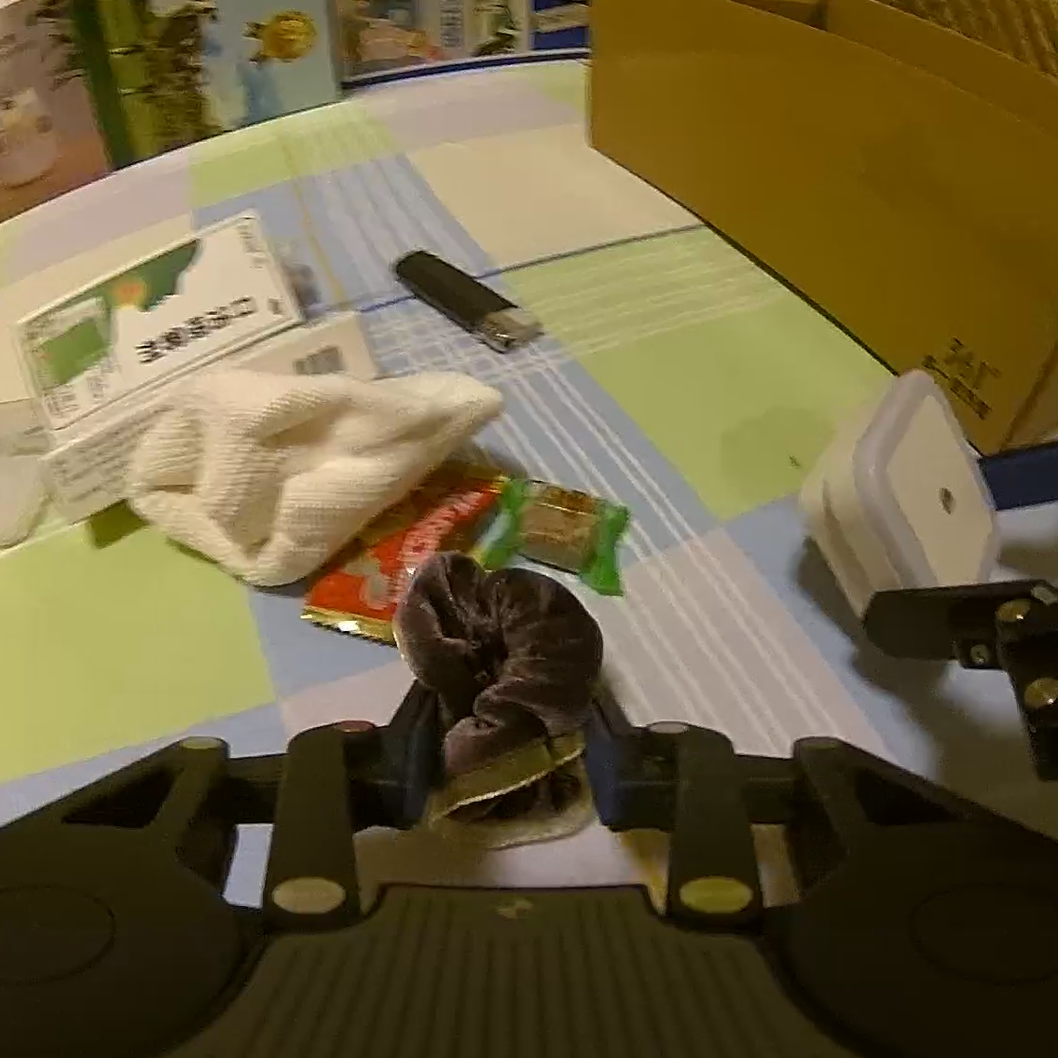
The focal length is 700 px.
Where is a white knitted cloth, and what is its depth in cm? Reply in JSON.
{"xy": [264, 473], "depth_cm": 18.2}
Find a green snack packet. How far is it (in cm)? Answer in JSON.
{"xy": [559, 528], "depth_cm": 20.4}
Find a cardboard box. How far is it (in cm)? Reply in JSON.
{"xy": [1005, 241], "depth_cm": 18.8}
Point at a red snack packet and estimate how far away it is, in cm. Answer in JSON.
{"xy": [357, 595], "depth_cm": 19.5}
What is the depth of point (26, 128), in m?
0.378
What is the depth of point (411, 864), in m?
0.155
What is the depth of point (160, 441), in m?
0.194
